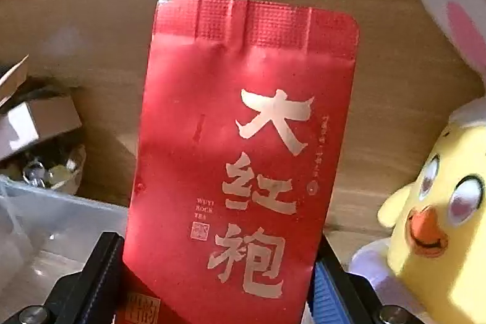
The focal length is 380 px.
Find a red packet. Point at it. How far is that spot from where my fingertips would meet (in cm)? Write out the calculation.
Where the fingertips would meet: at (212, 252), depth ≈ 12.9 cm
Red packet: at (248, 84), depth ≈ 9.1 cm
Ahead = object depth - fingertip depth = 9.1 - 12.9 = -3.8 cm
Right of the fingertips ≈ 0.8 cm
Down from the fingertips ≈ -5.2 cm
Straight-line distance = √(ahead² + right² + down²) = √((-3.8)² + 0.8² + (-5.2)²) = 6.5 cm
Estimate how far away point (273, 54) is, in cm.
8.9
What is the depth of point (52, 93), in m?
0.333
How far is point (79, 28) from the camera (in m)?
0.323
